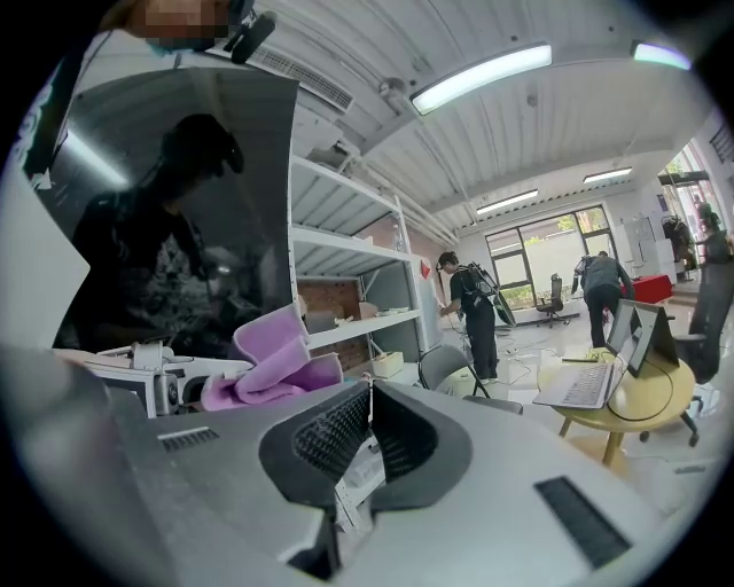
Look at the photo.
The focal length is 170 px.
Of the purple cloth at 273,364 and the spot at 360,263, the one nearer the lens is the purple cloth at 273,364.
Weighing the spot at 388,134 against the spot at 371,196 for camera distance, the nearer is the spot at 371,196.
Looking through the camera, the spot at 428,328 is about 1.47 m away.
The purple cloth at 273,364 and the spot at 218,303 sit about 0.11 m from each other.
From the lens, the spot at 218,303 is about 0.18 m away.
The spot at 315,248 is at a depth of 0.88 m.
